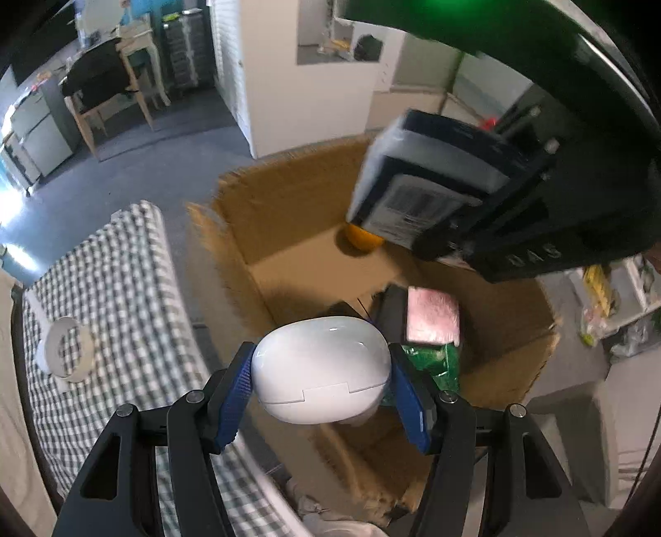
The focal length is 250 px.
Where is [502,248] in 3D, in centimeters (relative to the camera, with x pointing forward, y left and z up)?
(6.2, -5.4, 1.0)

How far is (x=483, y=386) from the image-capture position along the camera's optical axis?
21.1cm

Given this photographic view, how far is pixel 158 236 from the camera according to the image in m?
0.287

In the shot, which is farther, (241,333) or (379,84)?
(379,84)

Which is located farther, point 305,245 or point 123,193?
point 123,193

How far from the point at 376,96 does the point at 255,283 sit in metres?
1.216

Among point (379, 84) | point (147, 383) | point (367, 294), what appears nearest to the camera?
point (147, 383)

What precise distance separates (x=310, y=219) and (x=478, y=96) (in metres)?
1.423

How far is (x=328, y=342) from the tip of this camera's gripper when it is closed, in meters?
0.035

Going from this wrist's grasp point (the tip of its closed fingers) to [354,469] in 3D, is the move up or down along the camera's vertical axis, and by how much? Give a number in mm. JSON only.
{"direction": "down", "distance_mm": 80}

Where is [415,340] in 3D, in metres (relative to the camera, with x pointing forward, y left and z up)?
(0.258, -0.101, -0.062)

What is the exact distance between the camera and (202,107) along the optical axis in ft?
4.160

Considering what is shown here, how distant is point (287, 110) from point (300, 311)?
3.121 feet

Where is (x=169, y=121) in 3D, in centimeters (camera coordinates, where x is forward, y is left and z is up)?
(119.8, 100.0, 106.0)

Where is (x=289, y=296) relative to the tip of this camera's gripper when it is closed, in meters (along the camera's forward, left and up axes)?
(0.175, 0.038, 0.018)

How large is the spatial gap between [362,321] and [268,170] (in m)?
0.167

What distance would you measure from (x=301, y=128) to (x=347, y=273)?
0.975 m

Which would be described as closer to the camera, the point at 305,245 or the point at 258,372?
the point at 258,372

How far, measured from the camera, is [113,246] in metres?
0.274

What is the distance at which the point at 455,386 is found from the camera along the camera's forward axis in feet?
0.778

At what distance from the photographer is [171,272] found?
27.6 cm

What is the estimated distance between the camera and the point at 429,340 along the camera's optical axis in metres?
0.257

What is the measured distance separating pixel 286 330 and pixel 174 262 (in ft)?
2.940

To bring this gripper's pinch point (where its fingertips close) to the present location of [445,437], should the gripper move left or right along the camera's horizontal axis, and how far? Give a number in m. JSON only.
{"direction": "right", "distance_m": 0.034}

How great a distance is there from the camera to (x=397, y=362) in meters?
0.098

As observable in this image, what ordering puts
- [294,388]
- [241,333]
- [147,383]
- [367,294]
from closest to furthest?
1. [294,388]
2. [241,333]
3. [147,383]
4. [367,294]

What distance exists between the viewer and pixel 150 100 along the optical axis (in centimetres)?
126.8
